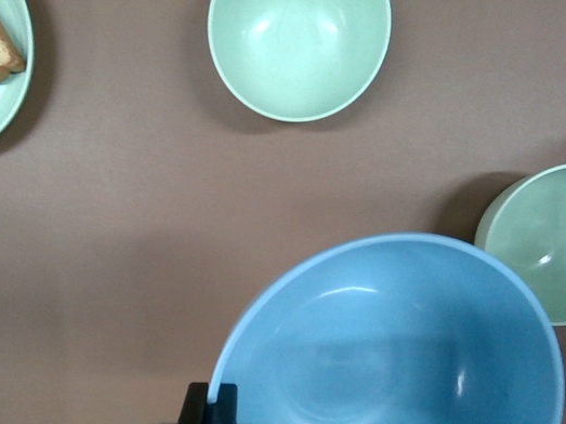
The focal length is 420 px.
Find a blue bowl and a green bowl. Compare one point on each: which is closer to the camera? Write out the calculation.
Blue bowl: at (402, 352), depth ≈ 18.9 cm
Green bowl: at (529, 227), depth ≈ 37.8 cm
Depths: 18.9 < 37.8
Closer: blue bowl
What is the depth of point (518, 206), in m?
0.37
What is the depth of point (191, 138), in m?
0.38
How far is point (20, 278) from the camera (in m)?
0.41
